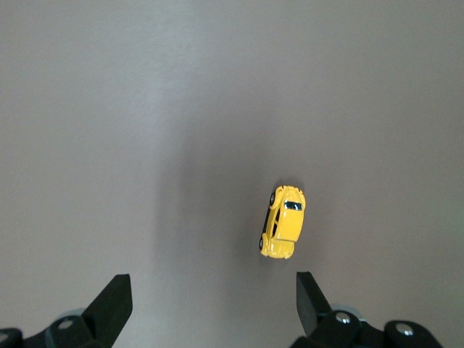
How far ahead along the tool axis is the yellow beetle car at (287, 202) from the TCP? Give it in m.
0.212

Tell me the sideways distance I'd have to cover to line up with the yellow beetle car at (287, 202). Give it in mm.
right: 85

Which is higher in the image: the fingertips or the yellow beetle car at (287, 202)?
the yellow beetle car at (287, 202)

